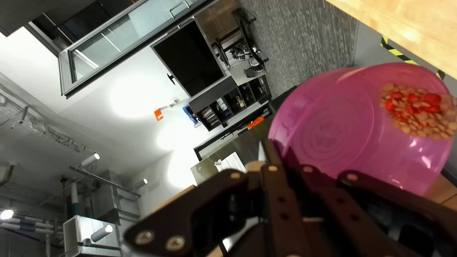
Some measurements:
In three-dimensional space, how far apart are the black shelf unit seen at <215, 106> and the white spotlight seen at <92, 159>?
2821 mm.
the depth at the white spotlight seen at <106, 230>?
4696 mm.
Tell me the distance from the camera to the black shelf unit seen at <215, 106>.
5056 mm.
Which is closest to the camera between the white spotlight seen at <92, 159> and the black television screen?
The black television screen.
